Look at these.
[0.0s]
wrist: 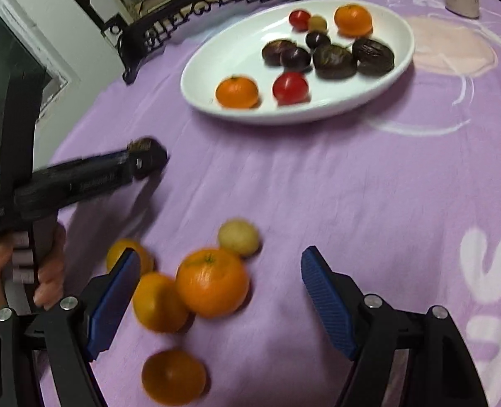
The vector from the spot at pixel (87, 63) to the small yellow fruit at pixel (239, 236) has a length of 143 cm.
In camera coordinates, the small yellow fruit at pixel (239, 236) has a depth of 15 cm.
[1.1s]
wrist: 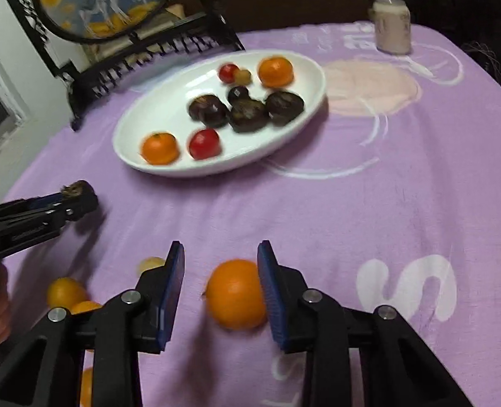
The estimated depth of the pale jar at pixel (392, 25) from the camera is 28 cm.
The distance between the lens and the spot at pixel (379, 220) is 16 cm.
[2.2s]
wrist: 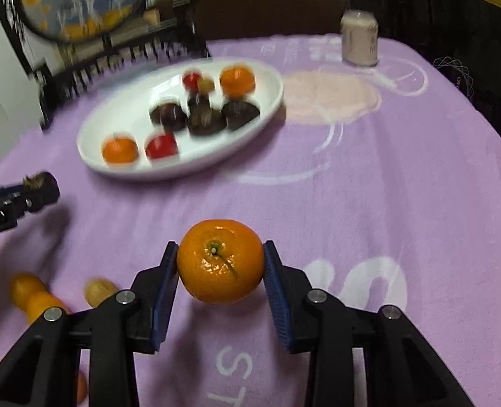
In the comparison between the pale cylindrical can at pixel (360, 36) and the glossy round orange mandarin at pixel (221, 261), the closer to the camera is the glossy round orange mandarin.
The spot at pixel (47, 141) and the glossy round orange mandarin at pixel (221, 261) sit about 46 cm from each other.
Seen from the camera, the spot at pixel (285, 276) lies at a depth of 9 cm.
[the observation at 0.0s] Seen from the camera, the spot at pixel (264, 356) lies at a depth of 12 cm.
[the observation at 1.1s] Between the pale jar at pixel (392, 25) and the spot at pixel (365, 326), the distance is 41 cm.
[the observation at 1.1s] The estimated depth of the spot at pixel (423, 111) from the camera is 22 cm.
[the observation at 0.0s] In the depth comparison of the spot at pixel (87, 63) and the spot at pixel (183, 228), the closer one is the spot at pixel (183, 228).
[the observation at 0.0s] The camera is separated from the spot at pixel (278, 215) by 17 cm.
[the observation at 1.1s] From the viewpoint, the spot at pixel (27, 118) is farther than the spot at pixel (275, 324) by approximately 83 cm.
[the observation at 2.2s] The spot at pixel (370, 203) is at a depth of 18 cm.
